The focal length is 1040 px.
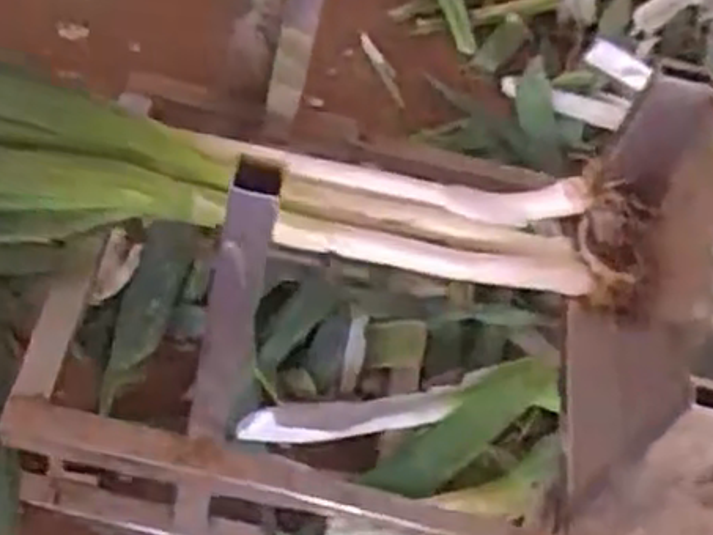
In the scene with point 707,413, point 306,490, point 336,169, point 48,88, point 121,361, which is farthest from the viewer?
point 121,361

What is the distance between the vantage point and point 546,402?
975mm

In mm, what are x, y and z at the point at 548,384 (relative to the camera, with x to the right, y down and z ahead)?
(172, 106, 973)

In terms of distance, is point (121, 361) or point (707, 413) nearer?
point (707, 413)

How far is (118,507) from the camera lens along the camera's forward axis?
845 millimetres

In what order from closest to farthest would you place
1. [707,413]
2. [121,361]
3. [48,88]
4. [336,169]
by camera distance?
1. [707,413]
2. [48,88]
3. [336,169]
4. [121,361]

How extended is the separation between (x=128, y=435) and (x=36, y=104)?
0.262 meters

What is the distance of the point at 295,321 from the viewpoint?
95.8 centimetres

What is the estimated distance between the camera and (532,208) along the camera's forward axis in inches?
33.62

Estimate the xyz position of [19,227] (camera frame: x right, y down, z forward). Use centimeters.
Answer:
(-25.9, -3.1, 77.5)

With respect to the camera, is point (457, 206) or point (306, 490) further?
point (457, 206)

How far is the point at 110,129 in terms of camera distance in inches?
29.98

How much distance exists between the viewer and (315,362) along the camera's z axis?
953mm

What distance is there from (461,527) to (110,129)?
0.378 metres

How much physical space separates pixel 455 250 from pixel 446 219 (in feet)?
0.094

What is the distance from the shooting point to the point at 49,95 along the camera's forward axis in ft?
2.488

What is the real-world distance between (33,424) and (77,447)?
0.110 feet

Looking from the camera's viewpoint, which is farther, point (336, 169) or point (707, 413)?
point (336, 169)

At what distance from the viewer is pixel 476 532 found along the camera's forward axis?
27.64 inches

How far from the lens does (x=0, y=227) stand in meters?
0.777

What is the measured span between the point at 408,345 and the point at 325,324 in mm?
80

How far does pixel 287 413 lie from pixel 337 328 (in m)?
0.102

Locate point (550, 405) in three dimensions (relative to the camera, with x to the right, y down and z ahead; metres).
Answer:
(0.174, 0.126, 0.979)
